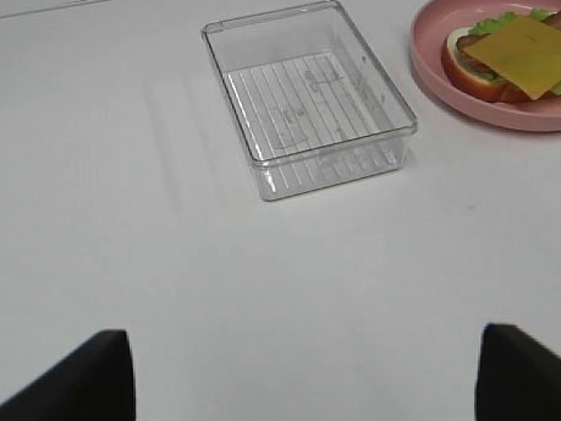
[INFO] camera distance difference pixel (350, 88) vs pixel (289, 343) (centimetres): 16.9
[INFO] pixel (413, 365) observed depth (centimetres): 37.9
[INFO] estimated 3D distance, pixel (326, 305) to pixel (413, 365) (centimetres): 6.9
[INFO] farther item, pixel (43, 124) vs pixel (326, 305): pixel (43, 124)
